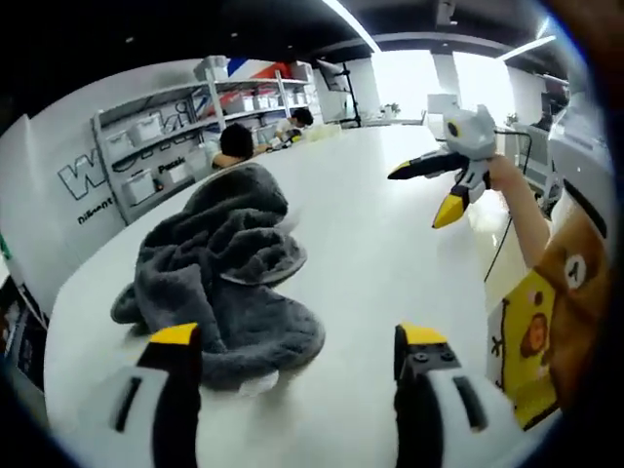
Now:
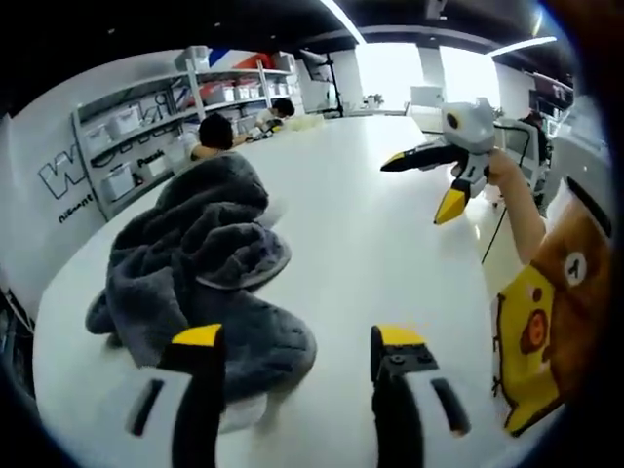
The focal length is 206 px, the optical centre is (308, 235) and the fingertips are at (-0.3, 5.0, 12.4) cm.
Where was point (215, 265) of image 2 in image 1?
[240, 263]
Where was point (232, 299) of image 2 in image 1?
[252, 293]
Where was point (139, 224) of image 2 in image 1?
[168, 226]
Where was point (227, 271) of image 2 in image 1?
[250, 269]
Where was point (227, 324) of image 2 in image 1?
[246, 313]
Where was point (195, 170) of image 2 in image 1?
[221, 179]
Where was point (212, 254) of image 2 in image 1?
[236, 254]
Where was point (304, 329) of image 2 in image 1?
[315, 319]
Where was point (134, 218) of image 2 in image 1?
[163, 221]
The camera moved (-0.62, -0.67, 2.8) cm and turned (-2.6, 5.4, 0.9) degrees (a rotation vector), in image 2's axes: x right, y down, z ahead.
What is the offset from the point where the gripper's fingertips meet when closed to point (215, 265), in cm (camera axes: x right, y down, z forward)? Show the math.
Match in image 1: (240, 263)
Lens distortion: small
Without the rotation = (240, 263) rotated by (2.6, -5.4, -0.9) degrees = (219, 256)
Disparity in y = 256 - 265 = -9 px, too small to triangulate
Depth by eye ~ 20.5 cm
Right of the camera ~ -10.0 cm
Down from the camera ~ 3.3 cm
From the fingertips = (right, down, depth) - fingertips = (-10.0, 3.3, 20.5) - (-0.3, 5.0, 12.4) = (-9.7, -1.7, 8.1) cm
Between the fingers? no
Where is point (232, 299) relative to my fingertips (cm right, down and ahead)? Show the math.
Match in image 1: (252, 293)
Lens distortion: too large to triangulate
Depth by eye ~ 17.8 cm
Right of the camera ~ -7.2 cm
Down from the camera ~ 6.1 cm
From the fingertips = (right, down, depth) - fingertips = (-7.2, 6.1, 17.8) - (-0.3, 5.0, 12.4) = (-6.9, 1.1, 5.4) cm
Between the fingers? no
